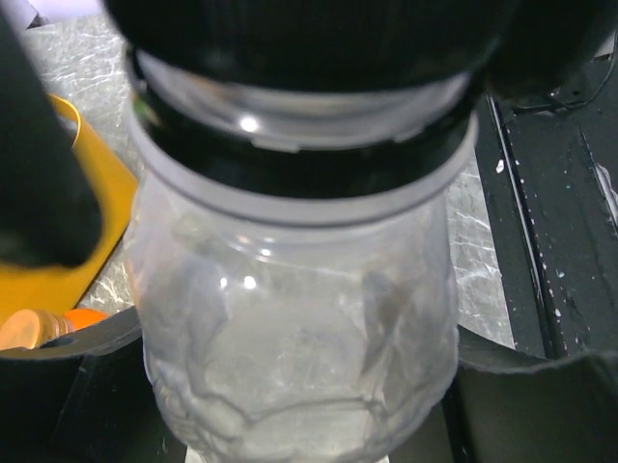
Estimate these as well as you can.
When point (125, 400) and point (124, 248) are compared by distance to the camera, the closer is point (125, 400).
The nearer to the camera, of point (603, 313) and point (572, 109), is point (603, 313).
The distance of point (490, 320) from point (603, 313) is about 0.081 m.
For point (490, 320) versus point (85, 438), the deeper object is point (490, 320).
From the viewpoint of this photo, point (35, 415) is 0.050 m away.
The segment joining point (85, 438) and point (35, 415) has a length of 0.014 m.
